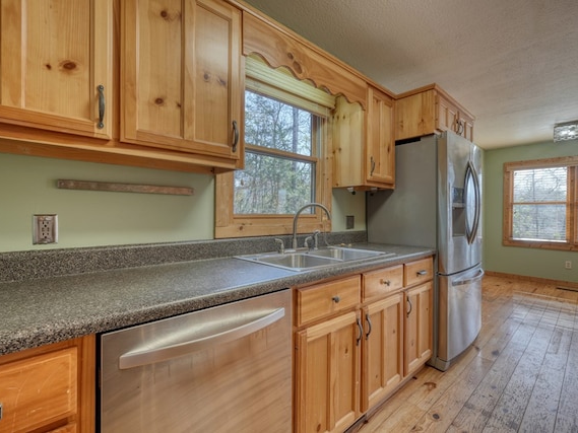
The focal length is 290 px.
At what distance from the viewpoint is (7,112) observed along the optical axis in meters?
0.88

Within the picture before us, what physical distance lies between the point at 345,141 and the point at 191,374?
6.28ft

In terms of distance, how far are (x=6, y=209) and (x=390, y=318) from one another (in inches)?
74.2

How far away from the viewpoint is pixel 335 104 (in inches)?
93.2

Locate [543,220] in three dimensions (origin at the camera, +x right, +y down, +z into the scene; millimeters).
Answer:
(4166, 66, 4569)

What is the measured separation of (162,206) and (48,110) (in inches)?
25.3

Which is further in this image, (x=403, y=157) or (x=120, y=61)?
(x=403, y=157)

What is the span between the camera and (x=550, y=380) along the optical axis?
1.95 meters

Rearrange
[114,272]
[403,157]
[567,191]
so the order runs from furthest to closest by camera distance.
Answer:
[567,191], [403,157], [114,272]

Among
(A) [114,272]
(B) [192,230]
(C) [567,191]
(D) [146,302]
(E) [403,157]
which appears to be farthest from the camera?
(C) [567,191]

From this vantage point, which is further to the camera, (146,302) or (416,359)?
(416,359)

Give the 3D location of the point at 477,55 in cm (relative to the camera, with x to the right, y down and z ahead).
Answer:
(142, -121, 212)

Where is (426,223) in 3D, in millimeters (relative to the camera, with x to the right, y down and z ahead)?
(1056, 54, 2191)

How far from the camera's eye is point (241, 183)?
1.91 meters

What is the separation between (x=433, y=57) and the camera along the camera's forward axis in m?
2.16

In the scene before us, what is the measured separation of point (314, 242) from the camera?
2181 mm

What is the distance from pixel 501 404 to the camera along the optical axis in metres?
1.73

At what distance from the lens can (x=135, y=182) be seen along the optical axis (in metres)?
1.42

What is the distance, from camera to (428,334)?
2106mm

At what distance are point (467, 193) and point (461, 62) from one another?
1.03m

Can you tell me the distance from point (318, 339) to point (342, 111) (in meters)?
1.75

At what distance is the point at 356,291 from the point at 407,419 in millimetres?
847

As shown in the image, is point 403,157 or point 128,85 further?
point 403,157
